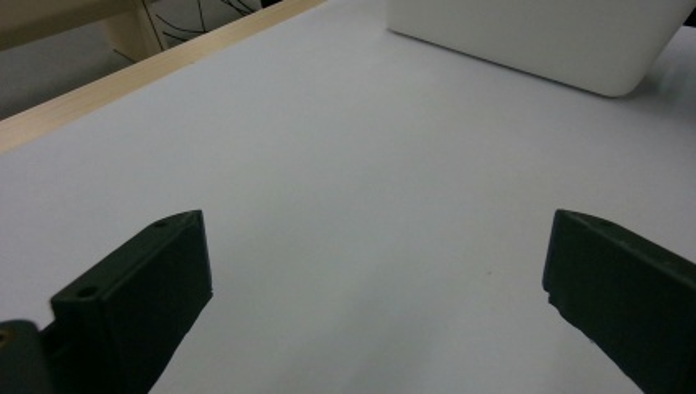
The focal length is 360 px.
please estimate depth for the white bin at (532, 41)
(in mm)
About 325 mm.

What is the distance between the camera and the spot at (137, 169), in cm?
Depth: 27.1 cm.

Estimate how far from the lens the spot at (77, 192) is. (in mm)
Roughly 254 mm from the viewpoint.

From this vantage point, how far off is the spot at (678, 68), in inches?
That's 14.3 in.

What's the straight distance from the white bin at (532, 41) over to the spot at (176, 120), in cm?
roughly 33.1 cm

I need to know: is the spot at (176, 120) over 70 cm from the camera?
No

